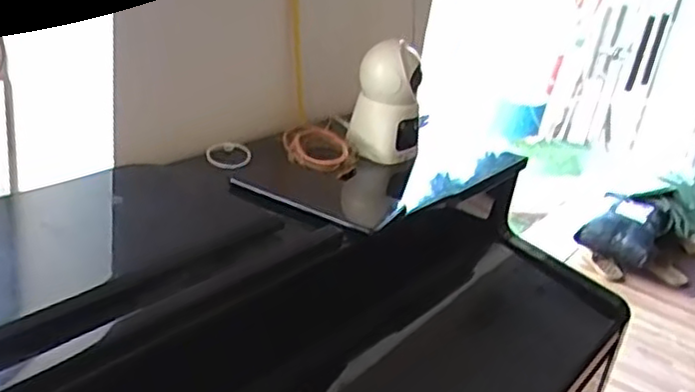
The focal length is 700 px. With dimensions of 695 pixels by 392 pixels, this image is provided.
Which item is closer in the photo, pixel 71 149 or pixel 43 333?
pixel 43 333

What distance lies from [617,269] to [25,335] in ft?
7.26

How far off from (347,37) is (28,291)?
1.667ft

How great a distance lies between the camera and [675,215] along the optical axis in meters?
2.51

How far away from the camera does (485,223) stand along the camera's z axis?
2.897ft

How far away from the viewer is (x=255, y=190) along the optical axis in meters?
0.67

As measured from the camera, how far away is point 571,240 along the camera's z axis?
8.098ft

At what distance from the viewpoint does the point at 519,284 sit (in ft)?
2.88

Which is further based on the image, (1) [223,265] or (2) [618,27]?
(2) [618,27]

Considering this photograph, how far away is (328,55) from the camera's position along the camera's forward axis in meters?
0.88

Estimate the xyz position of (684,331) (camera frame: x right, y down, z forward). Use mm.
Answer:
(997, 400, 2068)

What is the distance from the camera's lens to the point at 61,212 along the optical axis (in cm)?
85.5

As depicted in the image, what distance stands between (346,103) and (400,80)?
5.30 inches

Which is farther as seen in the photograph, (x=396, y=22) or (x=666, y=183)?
(x=666, y=183)

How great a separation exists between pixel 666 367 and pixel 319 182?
1.52m

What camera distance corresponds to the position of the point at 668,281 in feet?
7.73

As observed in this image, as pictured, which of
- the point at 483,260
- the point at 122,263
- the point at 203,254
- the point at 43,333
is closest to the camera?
the point at 43,333

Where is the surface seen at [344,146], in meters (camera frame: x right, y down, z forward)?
(-0.004, -0.054, 0.758)

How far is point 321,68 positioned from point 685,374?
61.46 inches

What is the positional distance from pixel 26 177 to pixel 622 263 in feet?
6.62

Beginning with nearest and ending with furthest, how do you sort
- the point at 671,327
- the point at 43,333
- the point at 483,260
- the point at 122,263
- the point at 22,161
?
1. the point at 43,333
2. the point at 122,263
3. the point at 22,161
4. the point at 483,260
5. the point at 671,327

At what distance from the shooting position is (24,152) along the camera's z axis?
0.80m

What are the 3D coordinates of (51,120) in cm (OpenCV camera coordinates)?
(-33.7, -8.6, 79.5)
